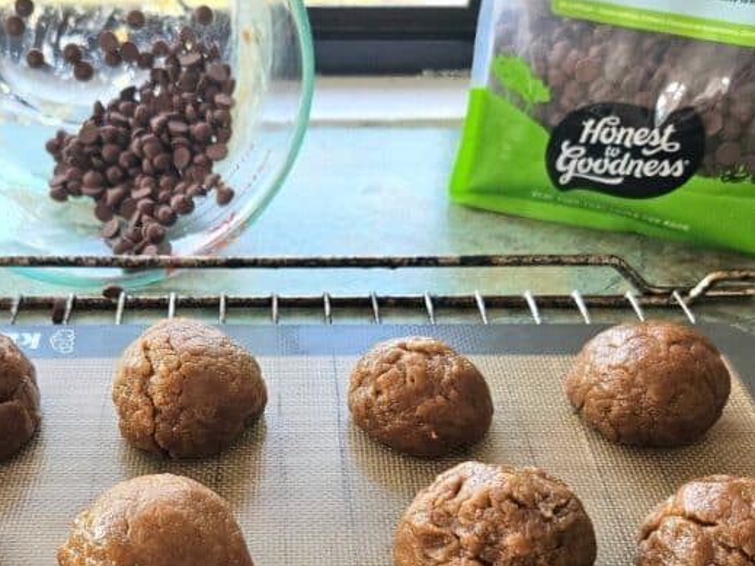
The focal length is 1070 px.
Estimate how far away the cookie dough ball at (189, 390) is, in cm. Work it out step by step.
Opposite edges: (111, 390), (266, 390)
Real size ≈ 5.2 cm
Size in the image = 266 - 111 = 155 px
Depth = focal length · real size / size in the image = 1070 · 5.2 / 155 = 35.9 cm
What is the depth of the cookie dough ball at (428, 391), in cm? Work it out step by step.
Opposite edges: (346, 398), (492, 398)
Real size ≈ 4.9 cm
Size in the image = 492 - 346 = 146 px
Depth = focal length · real size / size in the image = 1070 · 4.9 / 146 = 35.9 cm
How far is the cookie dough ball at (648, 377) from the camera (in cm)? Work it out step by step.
Opposite edges: (565, 384), (731, 384)
Real size ≈ 5.6 cm
Size in the image = 731 - 565 = 166 px
Depth = focal length · real size / size in the image = 1070 · 5.6 / 166 = 36.1 cm
